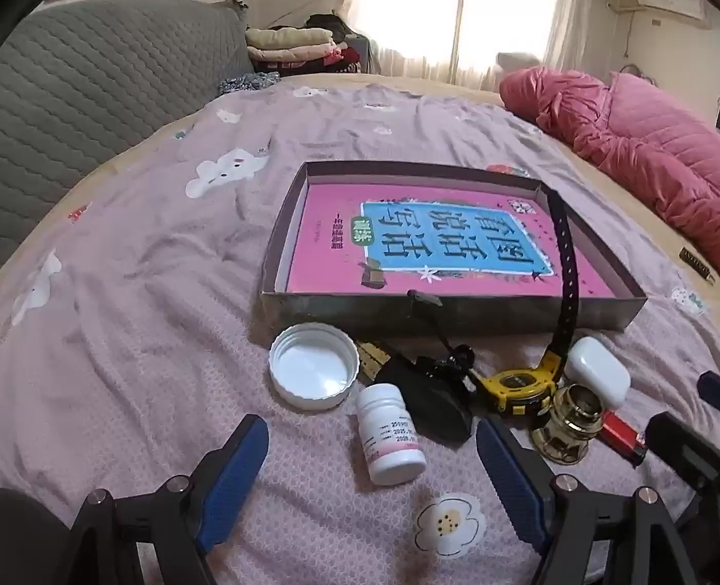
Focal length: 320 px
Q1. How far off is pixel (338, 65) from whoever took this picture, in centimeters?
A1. roughly 156.2 centimeters

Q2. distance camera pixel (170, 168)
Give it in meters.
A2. roughly 0.407 meters

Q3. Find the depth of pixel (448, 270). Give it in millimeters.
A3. roughly 241 millimeters

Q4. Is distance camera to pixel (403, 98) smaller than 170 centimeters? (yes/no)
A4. yes

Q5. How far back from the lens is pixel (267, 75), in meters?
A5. roughly 1.274 meters

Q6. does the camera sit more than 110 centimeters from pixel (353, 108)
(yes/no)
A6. no

